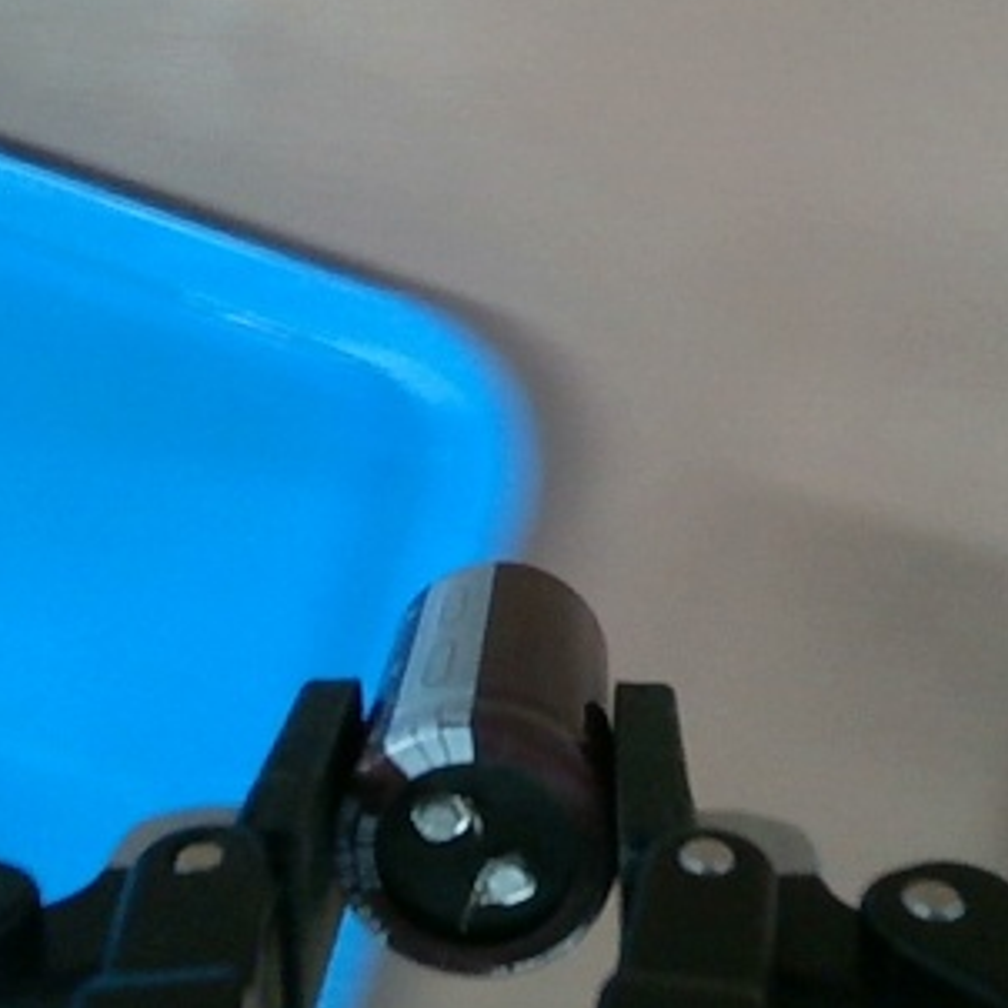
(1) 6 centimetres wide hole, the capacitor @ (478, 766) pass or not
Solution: Yep.
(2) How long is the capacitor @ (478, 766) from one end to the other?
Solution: 5.3 centimetres or so.
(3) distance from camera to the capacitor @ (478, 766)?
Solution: About 13.7 centimetres.
